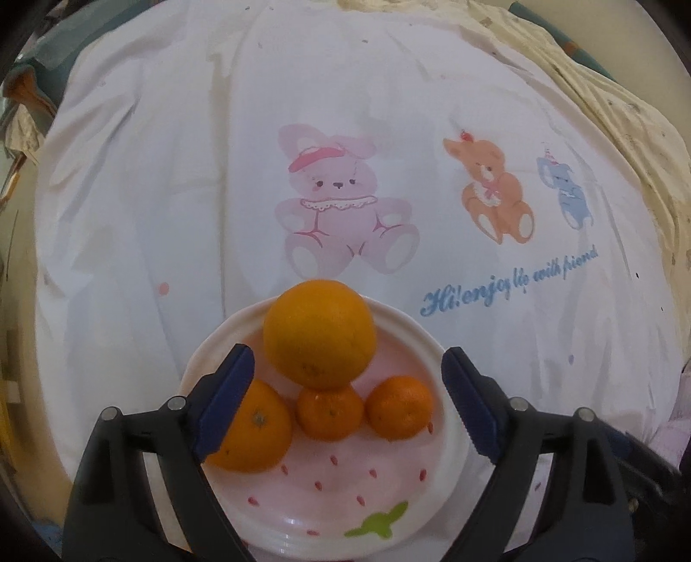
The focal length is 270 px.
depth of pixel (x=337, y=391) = 15 cm
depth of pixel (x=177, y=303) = 16 cm
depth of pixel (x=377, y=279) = 20 cm
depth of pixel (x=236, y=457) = 11 cm
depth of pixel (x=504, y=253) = 22 cm
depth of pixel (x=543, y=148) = 29 cm
